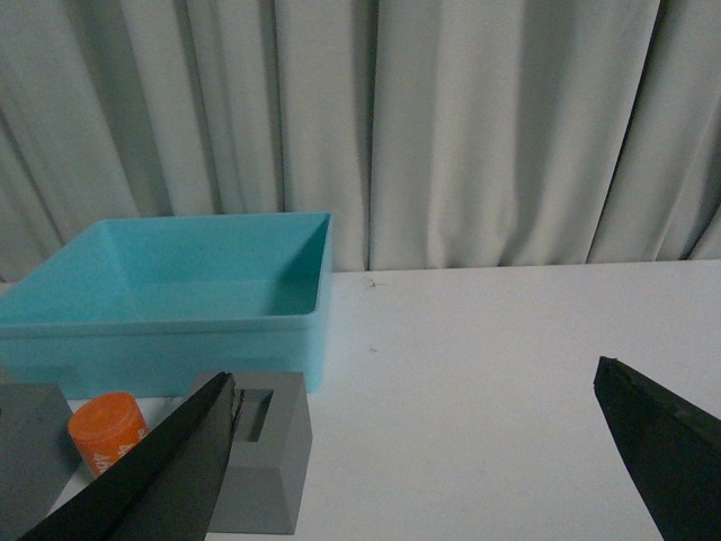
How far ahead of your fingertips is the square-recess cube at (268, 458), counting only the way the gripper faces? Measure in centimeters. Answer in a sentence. The along-axis distance from the fingertips to the square-recess cube at (268, 458) works out to 12.0 cm.
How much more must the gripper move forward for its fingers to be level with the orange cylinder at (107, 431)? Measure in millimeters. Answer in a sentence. The remaining forward travel before the fingers are even with the orange cylinder at (107, 431) is 143 mm.
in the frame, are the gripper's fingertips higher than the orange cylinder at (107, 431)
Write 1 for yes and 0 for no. 1.
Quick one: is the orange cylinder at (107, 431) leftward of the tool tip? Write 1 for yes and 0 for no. 1
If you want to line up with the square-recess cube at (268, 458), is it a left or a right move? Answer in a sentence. To reach the square-recess cube at (268, 458), the hand has to go left.
